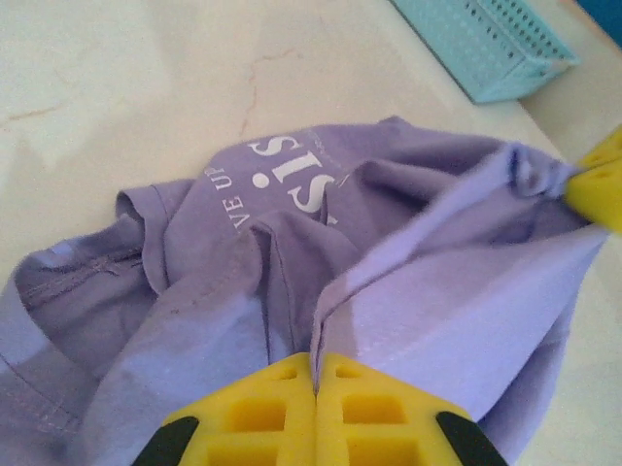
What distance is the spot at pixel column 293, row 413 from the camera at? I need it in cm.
Around 6.6 centimeters.
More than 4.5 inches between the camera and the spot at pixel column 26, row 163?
Yep.
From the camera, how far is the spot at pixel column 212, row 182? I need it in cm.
Around 22.4 centimeters.
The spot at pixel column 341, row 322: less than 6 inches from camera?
Yep.
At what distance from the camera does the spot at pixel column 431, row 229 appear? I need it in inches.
Around 5.6 inches.
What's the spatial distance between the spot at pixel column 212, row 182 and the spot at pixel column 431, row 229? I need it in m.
Around 0.135 meters.
